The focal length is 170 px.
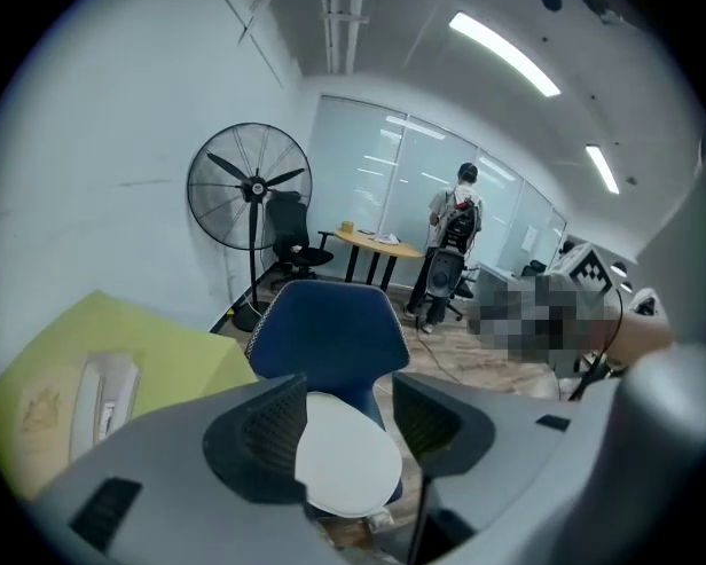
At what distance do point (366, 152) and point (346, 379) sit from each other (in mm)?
2405

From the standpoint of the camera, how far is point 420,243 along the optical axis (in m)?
2.433

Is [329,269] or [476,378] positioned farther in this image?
[329,269]

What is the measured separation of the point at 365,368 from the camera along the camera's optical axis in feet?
1.655

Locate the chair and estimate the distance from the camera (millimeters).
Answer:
(324,330), 441 millimeters

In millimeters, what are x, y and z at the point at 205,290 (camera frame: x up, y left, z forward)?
(-49, 1002, 964)

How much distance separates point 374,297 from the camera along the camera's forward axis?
481 millimetres

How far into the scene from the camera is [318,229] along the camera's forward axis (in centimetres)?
229.6

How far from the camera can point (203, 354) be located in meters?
0.234

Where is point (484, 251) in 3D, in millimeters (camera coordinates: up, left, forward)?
(534, -2215, 2505)

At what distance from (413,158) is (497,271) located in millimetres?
2093

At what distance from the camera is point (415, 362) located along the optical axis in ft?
4.377

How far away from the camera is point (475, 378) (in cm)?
122.9

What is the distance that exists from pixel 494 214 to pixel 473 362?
2324 mm

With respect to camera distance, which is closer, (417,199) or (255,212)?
(255,212)

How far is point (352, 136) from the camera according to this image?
1800mm

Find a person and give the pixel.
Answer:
(456, 221)

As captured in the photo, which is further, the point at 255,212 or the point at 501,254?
the point at 501,254

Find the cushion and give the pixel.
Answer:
[347, 462]

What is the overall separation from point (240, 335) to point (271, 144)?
4.420ft
